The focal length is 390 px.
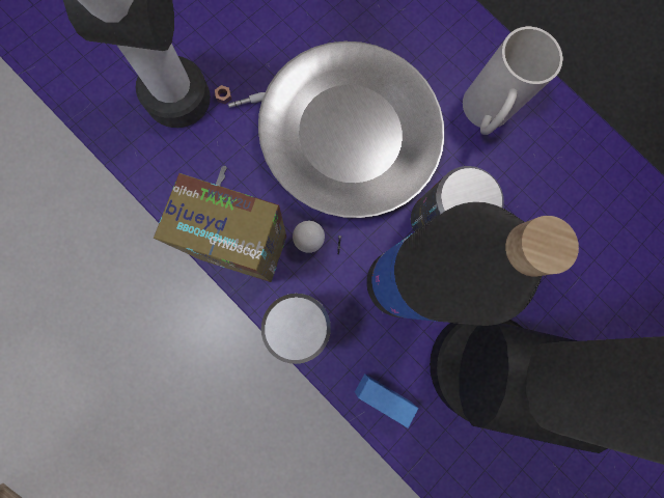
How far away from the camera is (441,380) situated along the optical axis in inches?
17.96

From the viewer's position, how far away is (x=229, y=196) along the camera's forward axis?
345 millimetres

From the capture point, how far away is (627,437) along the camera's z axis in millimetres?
235

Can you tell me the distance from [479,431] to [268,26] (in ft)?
1.988

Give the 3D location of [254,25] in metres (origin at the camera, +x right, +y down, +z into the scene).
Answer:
(-0.108, -0.312, 0.544)

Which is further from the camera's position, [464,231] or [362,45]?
[362,45]

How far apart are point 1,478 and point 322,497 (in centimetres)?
91.0

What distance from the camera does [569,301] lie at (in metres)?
0.517

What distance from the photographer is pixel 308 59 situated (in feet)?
1.707

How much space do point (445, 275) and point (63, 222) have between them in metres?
1.331

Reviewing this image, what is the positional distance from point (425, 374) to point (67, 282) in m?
1.163

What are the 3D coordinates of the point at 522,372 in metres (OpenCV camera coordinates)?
(0.161, 0.105, 0.328)

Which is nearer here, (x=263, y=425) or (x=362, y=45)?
(x=362, y=45)

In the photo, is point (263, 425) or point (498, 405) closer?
point (498, 405)

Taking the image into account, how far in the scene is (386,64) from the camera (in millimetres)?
530

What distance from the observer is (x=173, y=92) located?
1.526 ft

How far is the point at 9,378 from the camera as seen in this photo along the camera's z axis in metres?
1.140
